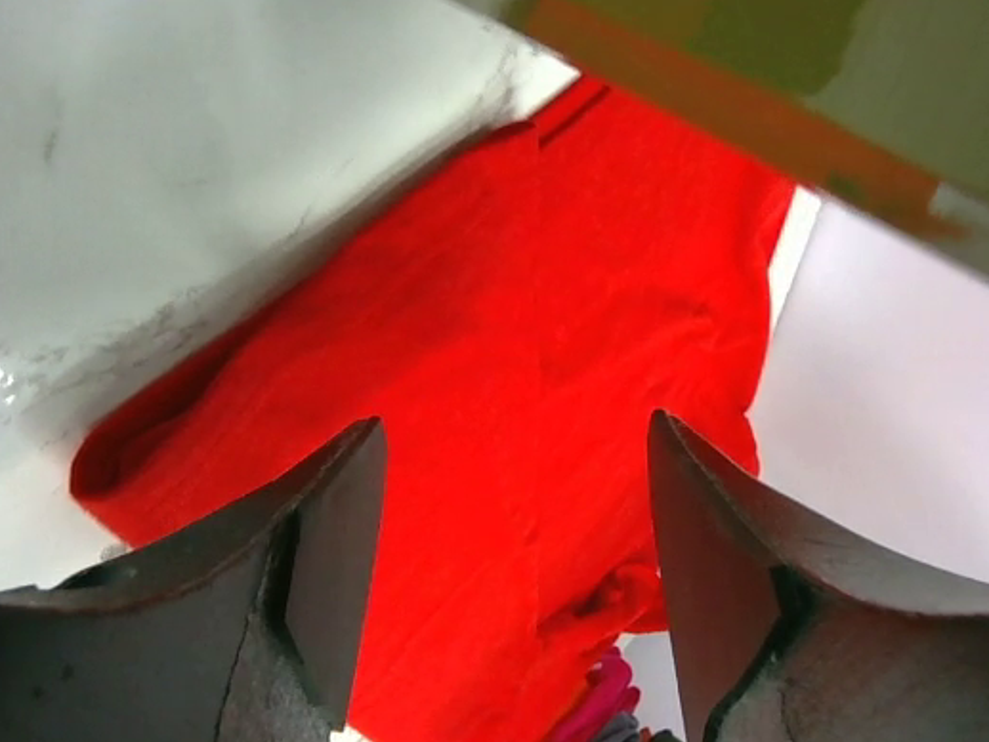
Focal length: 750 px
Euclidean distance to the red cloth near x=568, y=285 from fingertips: 4in.
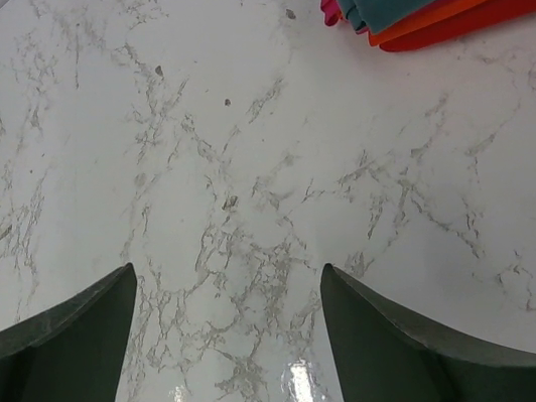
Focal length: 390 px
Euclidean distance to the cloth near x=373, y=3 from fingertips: 6in.
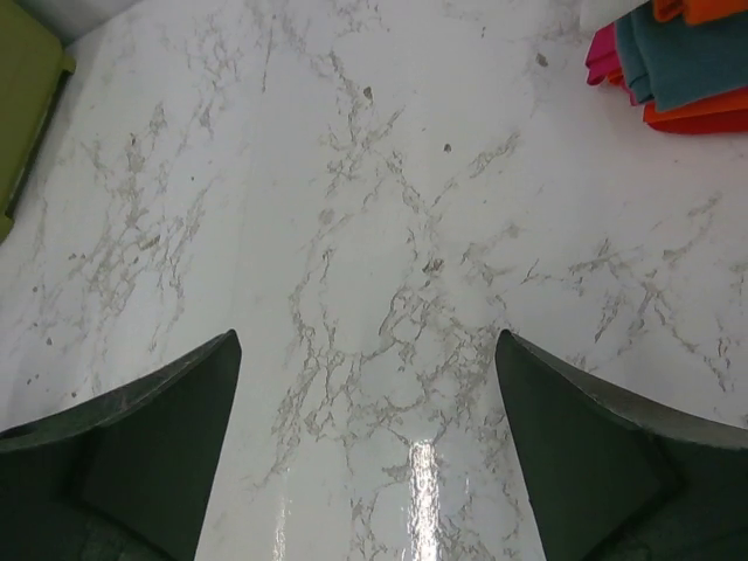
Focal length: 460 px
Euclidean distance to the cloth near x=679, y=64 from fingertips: 7in.
